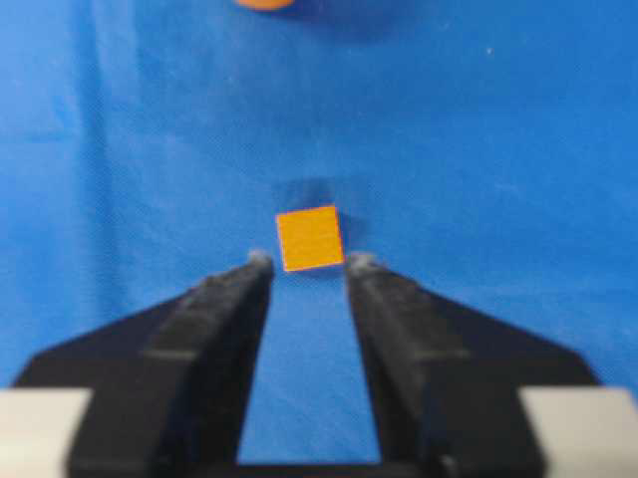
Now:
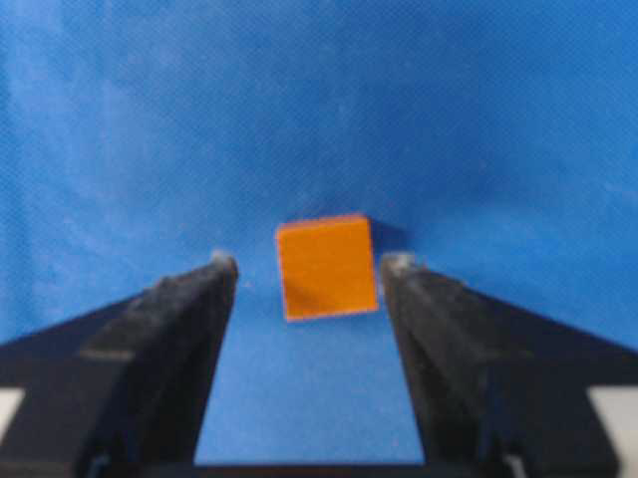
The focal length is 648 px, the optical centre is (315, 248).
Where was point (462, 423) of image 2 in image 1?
on the gripper
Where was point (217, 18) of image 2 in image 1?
[236, 89]
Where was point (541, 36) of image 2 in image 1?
[446, 90]
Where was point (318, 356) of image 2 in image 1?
[310, 308]
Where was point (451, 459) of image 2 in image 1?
on the gripper
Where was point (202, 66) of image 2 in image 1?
[227, 119]
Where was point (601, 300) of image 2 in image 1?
[502, 261]
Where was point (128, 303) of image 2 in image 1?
on the gripper
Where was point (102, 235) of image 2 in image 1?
[163, 231]
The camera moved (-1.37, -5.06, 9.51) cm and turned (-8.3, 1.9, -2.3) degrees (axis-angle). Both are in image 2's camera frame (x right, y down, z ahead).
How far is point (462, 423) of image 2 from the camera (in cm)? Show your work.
Match in image 1: it moves with the camera, so can't triangulate
Depth ≈ 11.7 cm
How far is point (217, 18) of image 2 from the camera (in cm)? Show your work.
Match in image 1: (236, 89)
Lens distortion: small
With the camera's turn undone = (236, 89) rotated by (8.3, -1.9, 2.3) degrees = (218, -20)
Shift in y = -20 - 18 = -38 px
Pixels from centre = -20 - 248 = -268 px
Depth = (focal length * move down - pixels from centre * move ahead) / shift = (648 * (-5.06) - (-268) * 9.51) / (-38) = (-3278.88 - (-2548.68)) / (-38) = -730.2 / (-38) = 19.2 cm
